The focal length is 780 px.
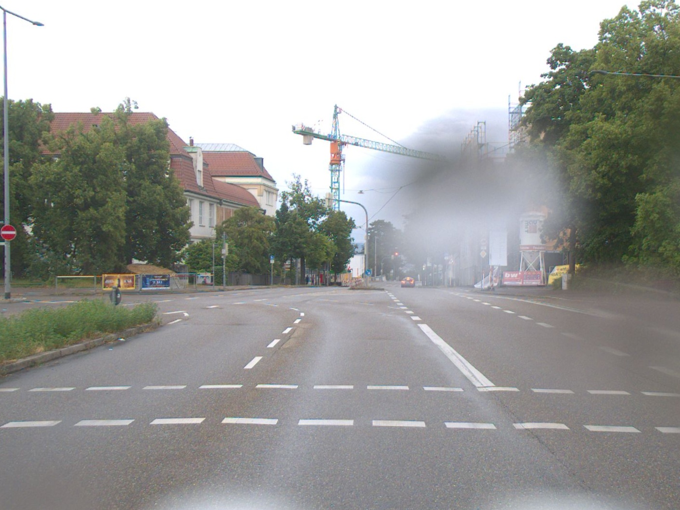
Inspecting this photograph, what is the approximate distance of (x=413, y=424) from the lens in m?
7.45

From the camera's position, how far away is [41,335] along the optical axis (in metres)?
13.2

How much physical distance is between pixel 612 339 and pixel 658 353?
2.57 meters

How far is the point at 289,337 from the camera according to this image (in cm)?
1642

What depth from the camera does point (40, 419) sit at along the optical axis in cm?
790

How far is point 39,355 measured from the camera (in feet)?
41.7

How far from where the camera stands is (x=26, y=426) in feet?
24.9

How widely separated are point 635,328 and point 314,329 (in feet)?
26.8

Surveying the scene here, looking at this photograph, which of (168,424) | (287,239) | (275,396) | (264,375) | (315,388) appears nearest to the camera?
(168,424)

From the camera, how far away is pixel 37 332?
1400 centimetres

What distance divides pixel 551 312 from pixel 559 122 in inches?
919

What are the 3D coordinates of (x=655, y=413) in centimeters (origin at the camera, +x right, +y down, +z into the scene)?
(334, 160, 805)

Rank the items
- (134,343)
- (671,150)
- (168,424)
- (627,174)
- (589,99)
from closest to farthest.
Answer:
(168,424) → (134,343) → (671,150) → (589,99) → (627,174)

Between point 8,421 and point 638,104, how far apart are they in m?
36.0

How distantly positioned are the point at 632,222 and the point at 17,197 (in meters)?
39.7

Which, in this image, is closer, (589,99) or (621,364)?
(621,364)

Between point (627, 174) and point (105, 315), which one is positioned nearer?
point (105, 315)

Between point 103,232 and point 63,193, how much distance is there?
352cm

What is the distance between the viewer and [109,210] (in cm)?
5084

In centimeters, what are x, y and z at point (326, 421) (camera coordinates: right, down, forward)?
(-13, 151, 740)

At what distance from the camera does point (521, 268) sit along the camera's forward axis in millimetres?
70845

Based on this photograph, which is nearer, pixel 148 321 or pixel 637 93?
pixel 148 321

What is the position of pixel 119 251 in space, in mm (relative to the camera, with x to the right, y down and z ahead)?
(-16488, -257, 59331)
